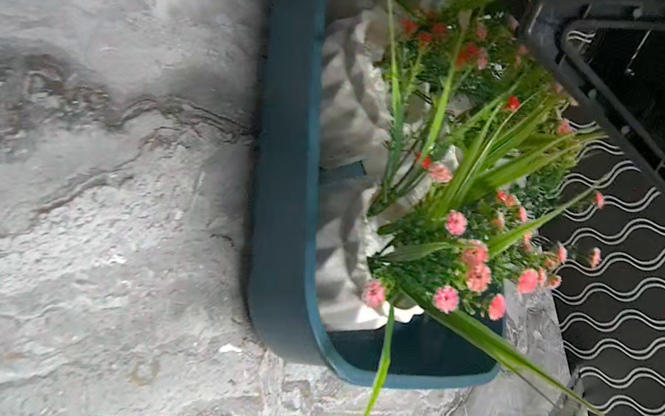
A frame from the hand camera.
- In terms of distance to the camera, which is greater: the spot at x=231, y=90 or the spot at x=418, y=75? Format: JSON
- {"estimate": "spot at x=231, y=90"}
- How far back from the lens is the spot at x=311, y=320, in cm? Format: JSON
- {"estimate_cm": 24.7}
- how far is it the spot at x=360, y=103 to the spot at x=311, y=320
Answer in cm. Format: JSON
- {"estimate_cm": 13.5}
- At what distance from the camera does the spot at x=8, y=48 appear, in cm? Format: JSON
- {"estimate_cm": 23.9}
